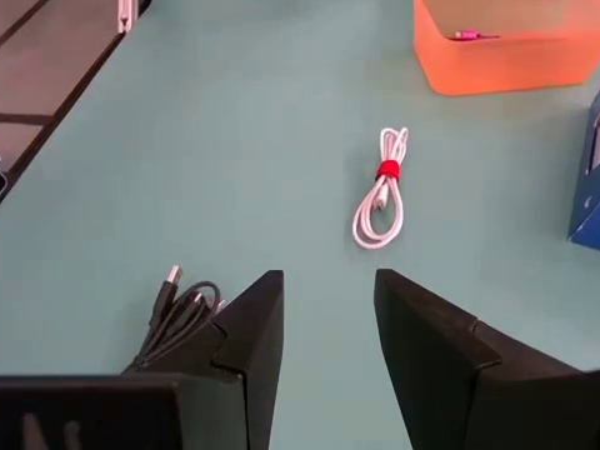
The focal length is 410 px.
**Question:** How far back is pixel column 19, row 20 relative to pixel column 339, row 106, as seen by the camera (cm)?
**Answer:** 211.8

**Question:** what is distance of pixel column 28, row 341 to the camera
Measure in cm.
**Answer:** 29.0

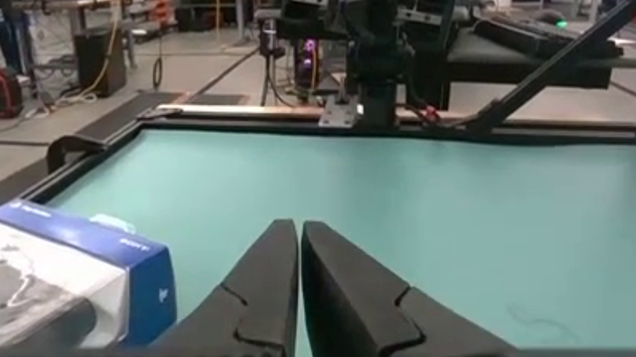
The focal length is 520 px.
**Question:** How far back is pixel column 509, row 134 relative to pixel column 239, row 252, as seen by the camera (cm)?
**Answer:** 25.9

**Question:** what is distance of pixel column 397, row 196 to the camera
Measure in cm.
**Answer:** 59.4

